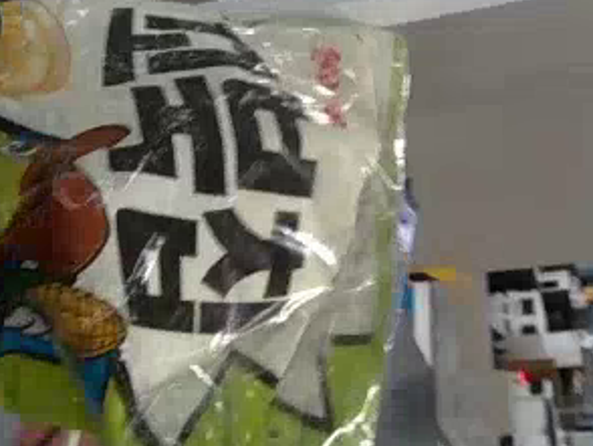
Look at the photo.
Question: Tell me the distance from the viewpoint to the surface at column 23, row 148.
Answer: The surface at column 23, row 148 sits about 16.8 centimeters away.

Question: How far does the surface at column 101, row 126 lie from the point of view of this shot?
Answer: The depth is 17.1 centimeters.

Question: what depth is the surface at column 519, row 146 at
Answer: Its depth is about 182.6 centimeters.

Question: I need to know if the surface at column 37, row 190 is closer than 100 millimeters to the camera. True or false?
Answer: false

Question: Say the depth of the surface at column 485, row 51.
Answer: It's about 173.7 centimeters away.

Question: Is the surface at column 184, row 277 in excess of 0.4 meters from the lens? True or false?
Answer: false

